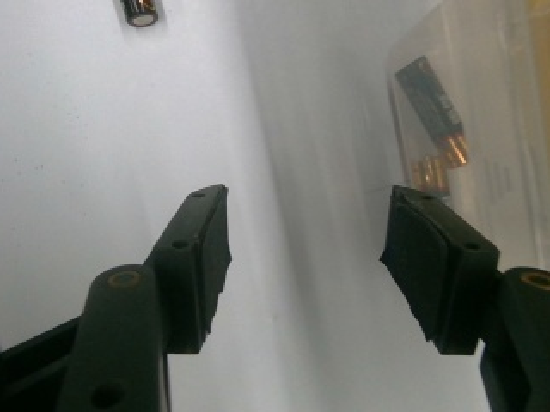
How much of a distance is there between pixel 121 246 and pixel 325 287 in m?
0.105

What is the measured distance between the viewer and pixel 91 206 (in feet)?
0.581

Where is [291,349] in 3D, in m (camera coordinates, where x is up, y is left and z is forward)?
(-0.076, -0.009, 0.198)

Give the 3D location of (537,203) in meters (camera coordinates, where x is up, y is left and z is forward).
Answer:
(0.001, -0.145, 0.205)

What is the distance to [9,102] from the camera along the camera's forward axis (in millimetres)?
168

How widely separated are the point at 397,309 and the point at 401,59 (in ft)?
0.437

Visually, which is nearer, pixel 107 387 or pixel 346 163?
pixel 107 387

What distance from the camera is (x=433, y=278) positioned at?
0.081 m

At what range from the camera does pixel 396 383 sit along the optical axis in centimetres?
20.8

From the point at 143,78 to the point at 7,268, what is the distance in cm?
11.0

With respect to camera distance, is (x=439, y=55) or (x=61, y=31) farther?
(x=439, y=55)

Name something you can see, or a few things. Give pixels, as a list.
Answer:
- loose battery [140,9]

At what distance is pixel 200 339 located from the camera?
0.258 ft

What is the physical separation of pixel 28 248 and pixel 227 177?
0.099 meters

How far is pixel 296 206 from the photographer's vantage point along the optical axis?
0.191 metres

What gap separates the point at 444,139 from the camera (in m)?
0.161

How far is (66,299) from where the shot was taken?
0.589ft

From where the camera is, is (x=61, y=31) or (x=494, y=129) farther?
(x=494, y=129)
